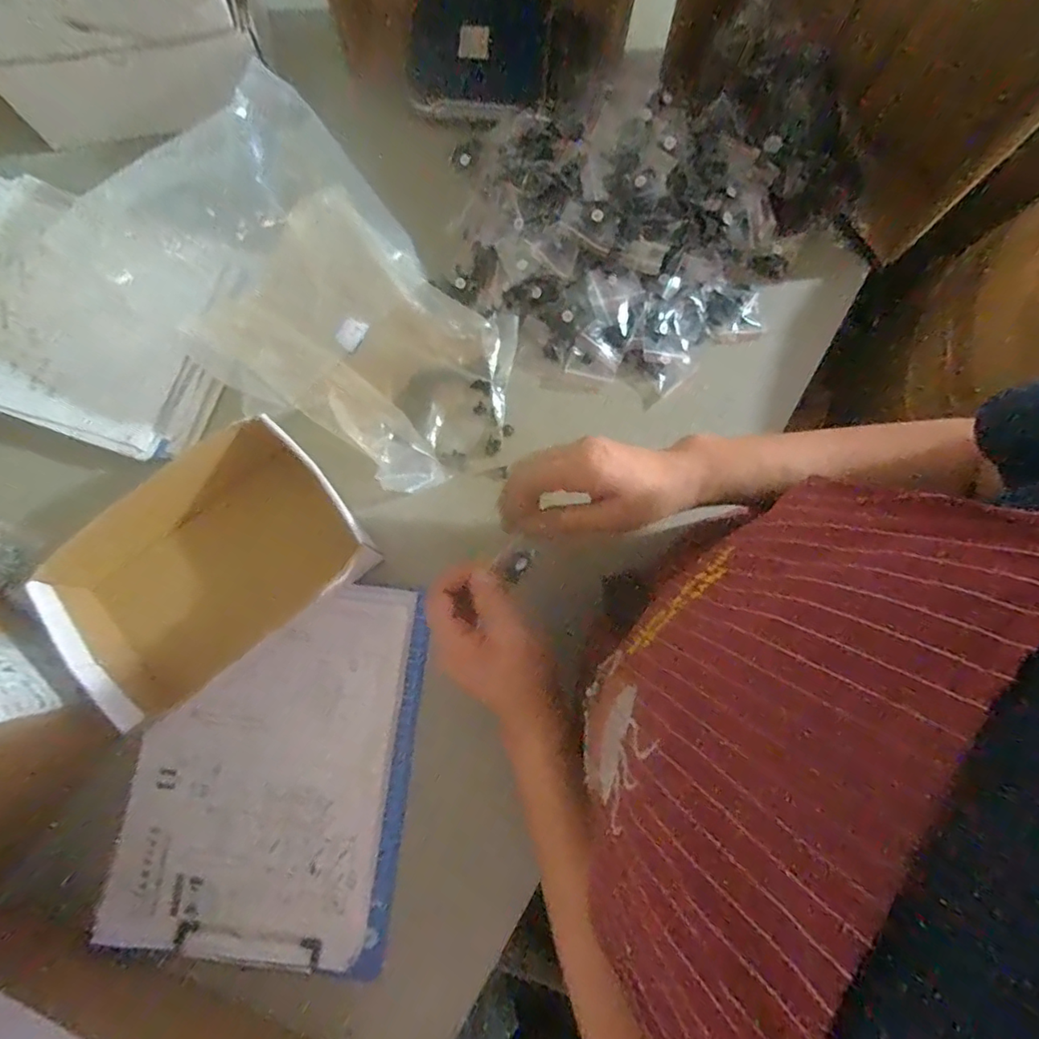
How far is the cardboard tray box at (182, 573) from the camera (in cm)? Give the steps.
Edge pixels: (63, 662), (326, 478)
Real size ≈ 27.0 cm
Size in pixels = √((326 − 63)² + (662 − 478)²) = 321 px
Focal length ≈ 540 px
Depth = focal length × real size / size in pixels = 540 × 27.0 / 321 = 45.4 cm
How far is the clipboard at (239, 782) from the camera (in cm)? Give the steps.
Edge pixels: (348, 584), (293, 972)
Real size ≈ 32.9 cm
Size in pixels = √((348 − 293)² + (972 − 584)²) = 392 px
Depth = focal length × real size / size in pixels = 540 × 32.9 / 392 = 45.3 cm
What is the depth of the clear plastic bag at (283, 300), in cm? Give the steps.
Edge pixels: (139, 156), (444, 482)
Real size ≈ 38.7 cm
Size in pixels = √((444 − 139)² + (482 − 156)²) = 446 px
Depth = focal length × real size / size in pixels = 540 × 38.7 / 446 = 46.9 cm
